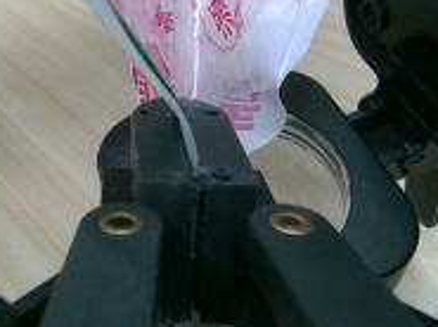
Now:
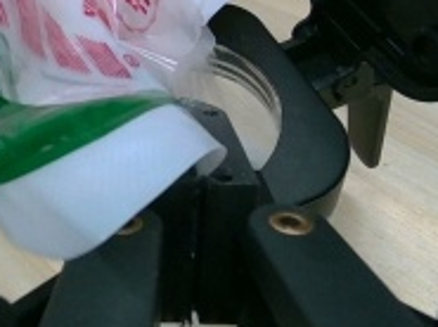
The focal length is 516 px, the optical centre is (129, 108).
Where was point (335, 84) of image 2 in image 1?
[402, 159]
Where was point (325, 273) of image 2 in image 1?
on the gripper
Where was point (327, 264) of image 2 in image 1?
on the gripper
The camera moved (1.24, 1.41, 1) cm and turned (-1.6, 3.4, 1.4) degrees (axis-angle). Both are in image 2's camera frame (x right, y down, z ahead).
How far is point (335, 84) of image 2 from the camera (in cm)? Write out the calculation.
Same point in image 1: (402, 159)
Lens distortion: small
Corrected for the turn = (402, 159) rotated by (1.6, -3.4, -1.4) degrees = (364, 137)
Shift in y = 137 − 84 = 53 px
Pixels from centre = 137 − 108 = 29 px
Depth = (focal length × move down − pixels from centre × move ahead) / shift = (516 × 1.41 − 29 × 1) / 53 = (727.56 − 29) / 53 = 698.56 / 53 = 13.2 cm
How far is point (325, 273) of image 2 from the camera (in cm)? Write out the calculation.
Same point in image 1: it moves with the camera, so can't triangulate
Depth ≈ 6.1 cm
